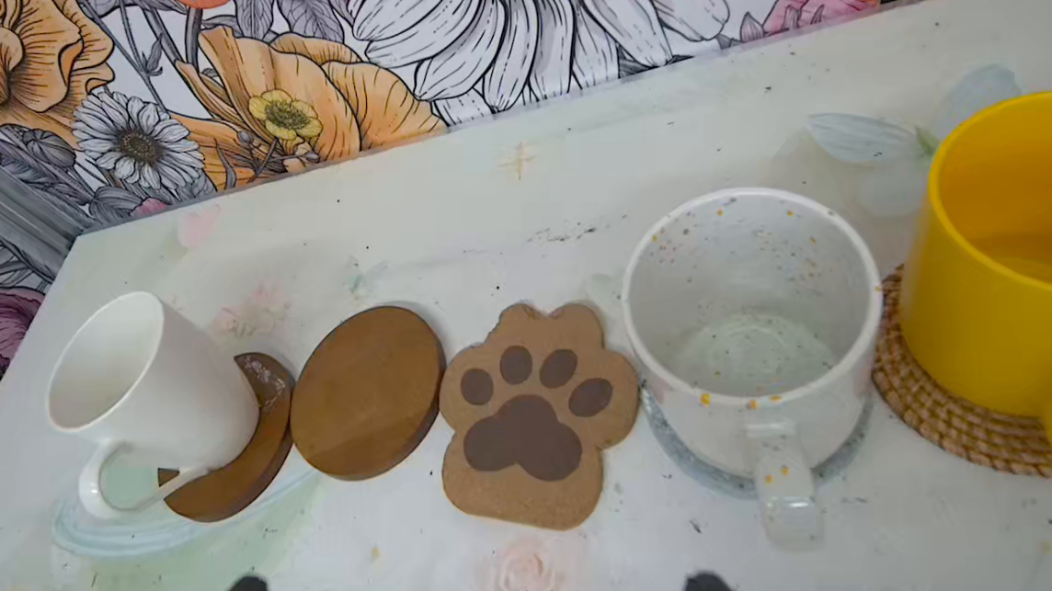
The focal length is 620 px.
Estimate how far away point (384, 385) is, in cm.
38.9
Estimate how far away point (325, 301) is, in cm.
47.0
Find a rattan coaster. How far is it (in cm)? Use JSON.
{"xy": [998, 440], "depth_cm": 25.6}
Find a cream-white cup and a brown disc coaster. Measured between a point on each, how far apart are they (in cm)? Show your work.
Cream-white cup: pixel (152, 391), depth ≈ 33.2 cm
Brown disc coaster: pixel (366, 391), depth ≈ 39.4 cm
Gap across the image ≈ 10.5 cm
Depth gap = 39.4 - 33.2 = 6.2 cm
Total distance = √(gap across the image² + depth gap²) = √(10.5² + 6.2²) = 12.2 cm
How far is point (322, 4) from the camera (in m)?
0.47
